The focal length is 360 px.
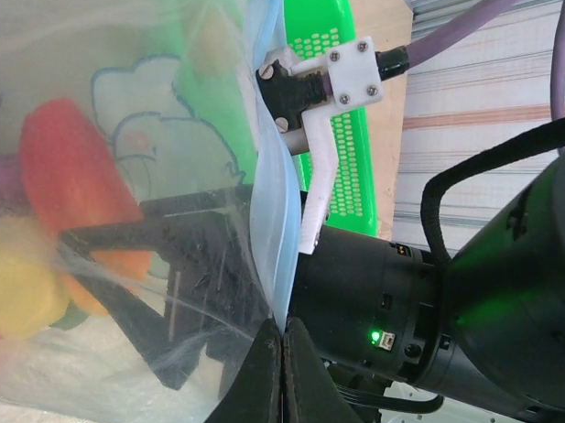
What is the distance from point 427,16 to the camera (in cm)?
82.8

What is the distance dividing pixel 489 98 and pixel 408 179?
23.5 centimetres

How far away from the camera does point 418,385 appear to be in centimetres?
14.0

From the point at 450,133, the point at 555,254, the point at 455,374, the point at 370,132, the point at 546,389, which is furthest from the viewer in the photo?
the point at 450,133

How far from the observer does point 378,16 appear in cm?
67.8

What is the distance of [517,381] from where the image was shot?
0.116 m

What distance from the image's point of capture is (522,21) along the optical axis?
0.723m

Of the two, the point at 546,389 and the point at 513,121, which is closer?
the point at 546,389

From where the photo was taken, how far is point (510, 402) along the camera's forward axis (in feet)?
0.435

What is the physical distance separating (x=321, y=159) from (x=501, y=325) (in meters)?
0.079

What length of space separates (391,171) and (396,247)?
653 mm

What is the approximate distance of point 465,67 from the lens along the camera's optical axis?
78.7cm

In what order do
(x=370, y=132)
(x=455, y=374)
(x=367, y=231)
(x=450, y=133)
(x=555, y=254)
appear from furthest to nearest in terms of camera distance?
(x=450, y=133) > (x=370, y=132) > (x=367, y=231) > (x=455, y=374) > (x=555, y=254)

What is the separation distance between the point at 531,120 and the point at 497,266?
2.488ft

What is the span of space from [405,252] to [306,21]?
370 millimetres

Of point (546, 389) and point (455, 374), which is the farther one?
point (455, 374)

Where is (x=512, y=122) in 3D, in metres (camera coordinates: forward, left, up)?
(0.726, -0.467, 0.181)

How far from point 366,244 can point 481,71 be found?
0.796m

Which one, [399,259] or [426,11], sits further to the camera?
[426,11]

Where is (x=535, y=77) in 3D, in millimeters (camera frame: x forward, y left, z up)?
(705, -498, 264)

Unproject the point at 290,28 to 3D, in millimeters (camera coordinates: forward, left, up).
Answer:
(437, -10, 224)

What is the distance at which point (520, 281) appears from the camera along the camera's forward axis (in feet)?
0.338

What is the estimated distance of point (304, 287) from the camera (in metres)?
0.135
